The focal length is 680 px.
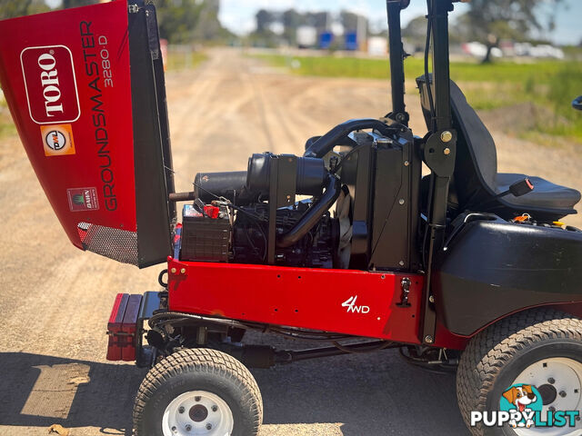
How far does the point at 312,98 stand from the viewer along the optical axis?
24547 mm

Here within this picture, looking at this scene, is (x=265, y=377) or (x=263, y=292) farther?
(x=265, y=377)

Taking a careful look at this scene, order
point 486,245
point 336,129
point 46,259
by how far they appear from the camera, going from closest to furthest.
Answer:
point 486,245 → point 336,129 → point 46,259

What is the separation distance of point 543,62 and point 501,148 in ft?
192

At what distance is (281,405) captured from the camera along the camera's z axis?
4.19 metres

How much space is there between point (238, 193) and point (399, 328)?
1172 mm

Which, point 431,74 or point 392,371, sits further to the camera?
point 392,371

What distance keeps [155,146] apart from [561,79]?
22.4 metres

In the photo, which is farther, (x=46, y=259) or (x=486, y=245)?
(x=46, y=259)

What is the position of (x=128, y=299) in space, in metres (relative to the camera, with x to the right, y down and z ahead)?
(-1.02, 0.51, 4.23)

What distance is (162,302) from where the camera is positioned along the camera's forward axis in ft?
13.5

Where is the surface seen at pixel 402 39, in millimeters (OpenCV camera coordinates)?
(727, -1166, 4414)

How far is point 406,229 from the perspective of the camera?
11.9 ft

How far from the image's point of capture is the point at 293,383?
4.46 meters

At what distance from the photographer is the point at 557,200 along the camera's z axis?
386 cm

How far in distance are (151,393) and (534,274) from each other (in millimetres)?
2041

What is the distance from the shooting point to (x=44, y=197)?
30.6ft

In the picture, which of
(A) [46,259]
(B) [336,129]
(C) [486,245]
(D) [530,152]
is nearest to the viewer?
(C) [486,245]

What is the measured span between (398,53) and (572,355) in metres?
2.15

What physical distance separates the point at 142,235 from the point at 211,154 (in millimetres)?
9331

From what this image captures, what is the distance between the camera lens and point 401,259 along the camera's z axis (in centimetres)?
366

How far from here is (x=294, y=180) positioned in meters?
3.53

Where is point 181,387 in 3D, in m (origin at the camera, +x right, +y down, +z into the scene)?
(-0.56, 0.86, 3.44)
